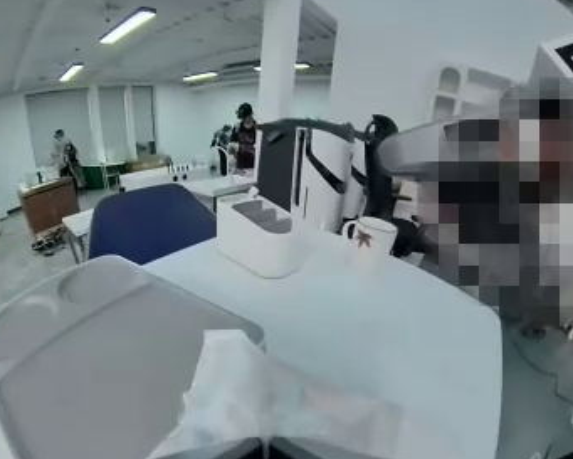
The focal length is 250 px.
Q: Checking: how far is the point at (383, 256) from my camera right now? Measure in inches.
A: 18.7
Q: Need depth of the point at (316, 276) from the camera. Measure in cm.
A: 44.8
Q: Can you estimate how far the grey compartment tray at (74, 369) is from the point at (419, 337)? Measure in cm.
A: 40.5
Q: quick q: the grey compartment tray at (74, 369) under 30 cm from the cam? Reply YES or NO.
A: YES
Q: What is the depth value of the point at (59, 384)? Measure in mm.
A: 117
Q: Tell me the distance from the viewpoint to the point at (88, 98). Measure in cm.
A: 450.3
